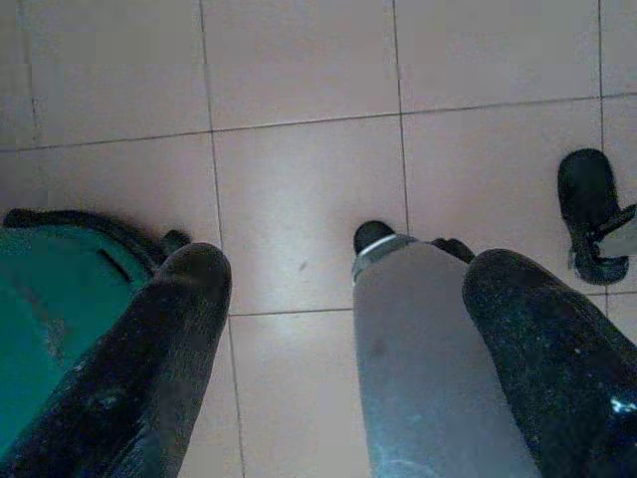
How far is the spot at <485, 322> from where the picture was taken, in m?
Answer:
0.093 meters
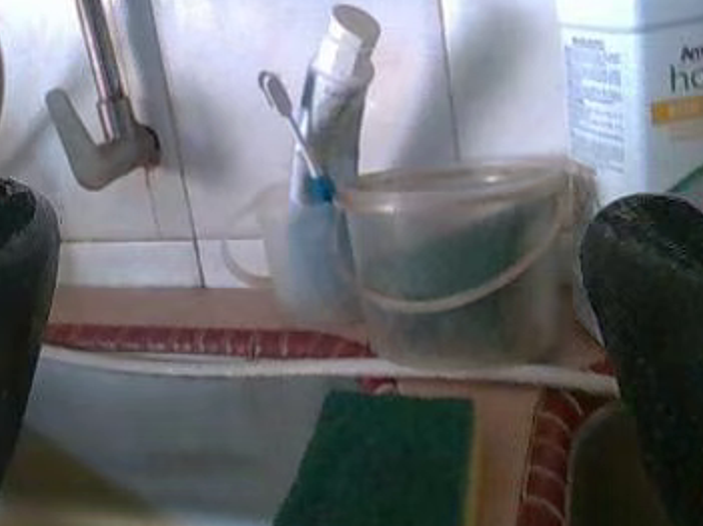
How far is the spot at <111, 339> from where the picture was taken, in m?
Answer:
0.519 meters
